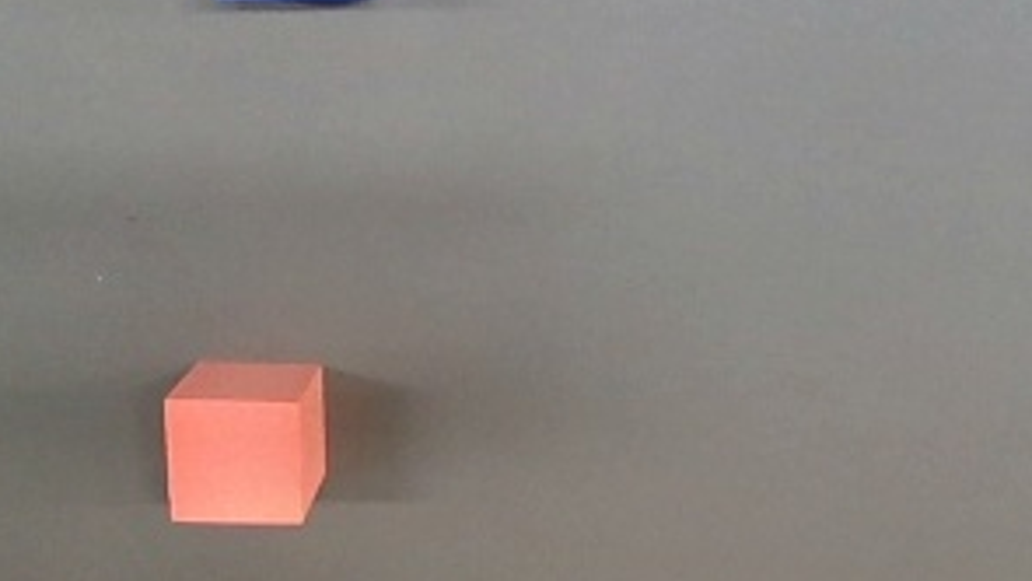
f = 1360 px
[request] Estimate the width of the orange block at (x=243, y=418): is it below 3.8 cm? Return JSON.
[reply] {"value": false}
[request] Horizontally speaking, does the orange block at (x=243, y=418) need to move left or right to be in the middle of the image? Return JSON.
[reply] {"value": "right"}
